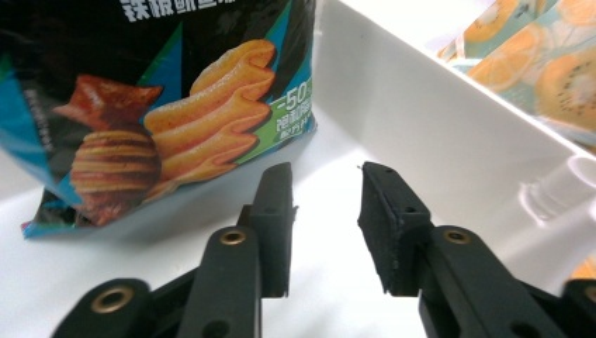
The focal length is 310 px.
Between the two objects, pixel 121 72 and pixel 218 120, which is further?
pixel 218 120

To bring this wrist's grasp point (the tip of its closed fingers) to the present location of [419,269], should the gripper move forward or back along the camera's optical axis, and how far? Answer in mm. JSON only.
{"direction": "back", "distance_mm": 37}

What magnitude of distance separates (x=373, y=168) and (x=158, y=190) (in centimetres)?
11.5

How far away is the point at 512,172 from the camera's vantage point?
138 mm

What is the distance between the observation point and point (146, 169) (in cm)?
14.5

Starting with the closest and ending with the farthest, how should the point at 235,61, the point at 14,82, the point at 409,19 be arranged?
the point at 14,82, the point at 235,61, the point at 409,19

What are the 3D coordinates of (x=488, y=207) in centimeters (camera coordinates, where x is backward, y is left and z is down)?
(-15.1, -9.5, 1.9)

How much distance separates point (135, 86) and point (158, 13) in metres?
0.03

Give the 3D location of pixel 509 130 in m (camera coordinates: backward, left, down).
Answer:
(-0.135, -0.094, -0.017)

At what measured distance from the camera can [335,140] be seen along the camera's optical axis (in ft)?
0.74

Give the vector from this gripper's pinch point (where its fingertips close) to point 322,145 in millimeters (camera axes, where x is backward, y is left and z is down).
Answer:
(-106, -8, -24)

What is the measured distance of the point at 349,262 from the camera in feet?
0.55

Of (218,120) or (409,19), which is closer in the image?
(218,120)

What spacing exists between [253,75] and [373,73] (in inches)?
3.21

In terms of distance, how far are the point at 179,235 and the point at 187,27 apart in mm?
107

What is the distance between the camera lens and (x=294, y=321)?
147 mm

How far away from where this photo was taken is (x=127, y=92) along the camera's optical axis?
0.12 m

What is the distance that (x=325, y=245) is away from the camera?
0.568 ft

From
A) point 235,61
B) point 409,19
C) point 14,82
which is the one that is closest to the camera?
point 14,82

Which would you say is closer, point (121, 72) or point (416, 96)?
point (121, 72)

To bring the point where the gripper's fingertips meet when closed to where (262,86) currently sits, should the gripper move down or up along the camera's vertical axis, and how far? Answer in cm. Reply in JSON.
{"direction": "up", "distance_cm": 4.7}

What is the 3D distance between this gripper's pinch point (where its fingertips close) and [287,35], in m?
0.07

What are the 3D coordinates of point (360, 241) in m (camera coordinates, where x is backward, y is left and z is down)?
(-0.178, -0.036, 0.042)

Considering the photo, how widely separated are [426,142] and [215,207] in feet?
0.42

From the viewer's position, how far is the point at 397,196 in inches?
3.25

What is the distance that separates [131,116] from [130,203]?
0.05 metres

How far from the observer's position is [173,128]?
0.14 metres
